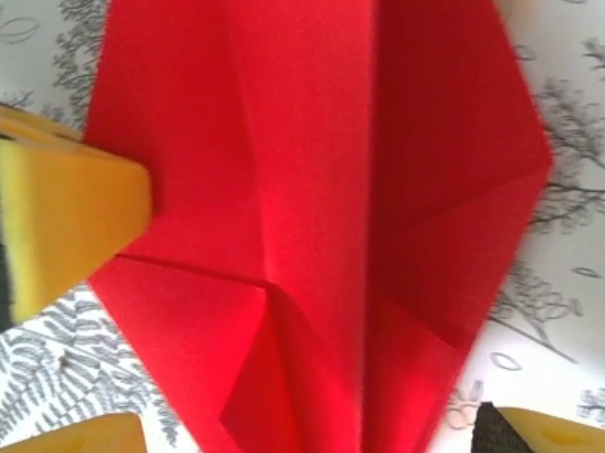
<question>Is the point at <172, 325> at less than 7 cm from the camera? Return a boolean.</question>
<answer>False</answer>
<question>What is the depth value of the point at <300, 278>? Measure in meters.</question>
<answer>0.139 m.</answer>
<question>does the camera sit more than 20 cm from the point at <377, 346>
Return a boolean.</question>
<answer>False</answer>
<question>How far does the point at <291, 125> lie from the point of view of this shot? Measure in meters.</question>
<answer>0.134 m.</answer>
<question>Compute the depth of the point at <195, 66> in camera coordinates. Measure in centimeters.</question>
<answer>14.1 cm.</answer>
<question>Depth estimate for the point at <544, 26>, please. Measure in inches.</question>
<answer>5.2 in.</answer>
